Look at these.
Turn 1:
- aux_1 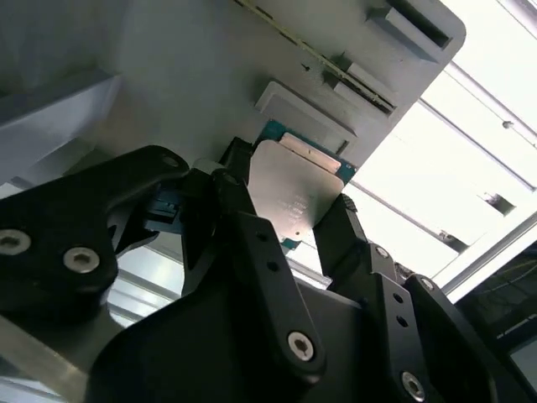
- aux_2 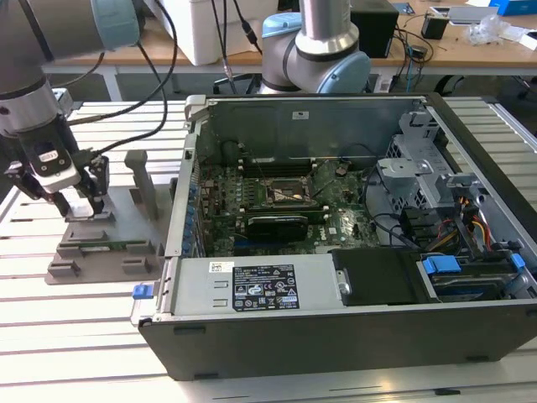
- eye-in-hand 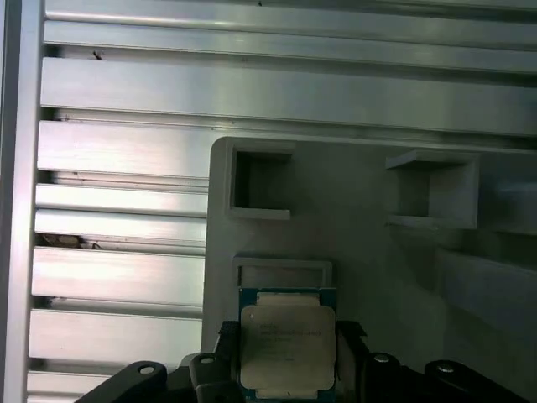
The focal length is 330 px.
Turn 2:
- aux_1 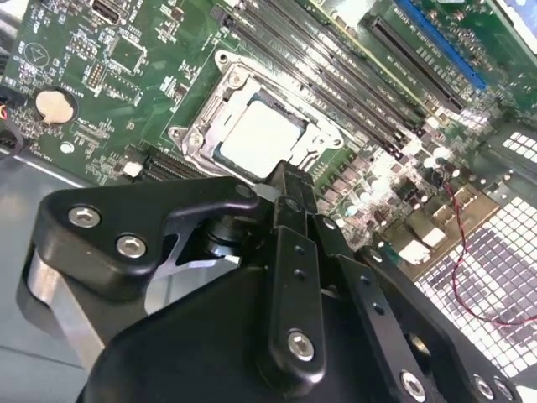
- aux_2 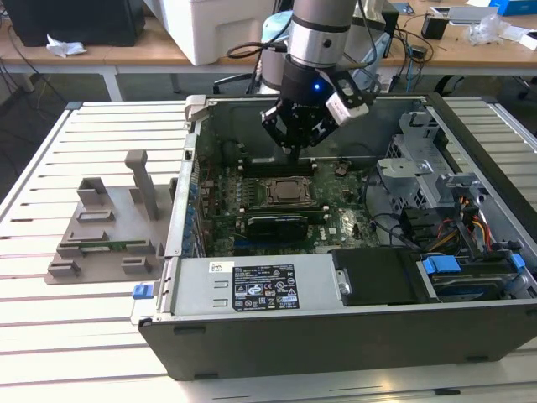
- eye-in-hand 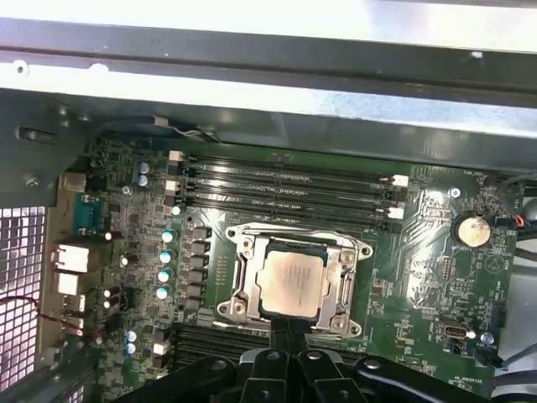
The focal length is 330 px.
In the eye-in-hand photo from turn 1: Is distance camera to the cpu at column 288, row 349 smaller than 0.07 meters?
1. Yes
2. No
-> 2
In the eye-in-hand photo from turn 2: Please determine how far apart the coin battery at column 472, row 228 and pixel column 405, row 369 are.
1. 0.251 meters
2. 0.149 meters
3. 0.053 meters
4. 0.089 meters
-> 2
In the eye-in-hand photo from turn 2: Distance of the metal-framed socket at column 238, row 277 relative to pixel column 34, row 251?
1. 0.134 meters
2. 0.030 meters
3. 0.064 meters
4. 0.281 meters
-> 1
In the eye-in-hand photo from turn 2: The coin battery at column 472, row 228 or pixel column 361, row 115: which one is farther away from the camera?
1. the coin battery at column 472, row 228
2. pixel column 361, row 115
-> 1
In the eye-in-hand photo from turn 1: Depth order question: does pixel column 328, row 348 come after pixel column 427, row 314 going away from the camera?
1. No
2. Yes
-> 1
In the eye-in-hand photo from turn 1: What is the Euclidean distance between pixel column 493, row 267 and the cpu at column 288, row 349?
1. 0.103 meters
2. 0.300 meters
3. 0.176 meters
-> 1
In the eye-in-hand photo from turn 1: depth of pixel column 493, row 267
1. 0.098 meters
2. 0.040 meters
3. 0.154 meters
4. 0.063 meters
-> 3
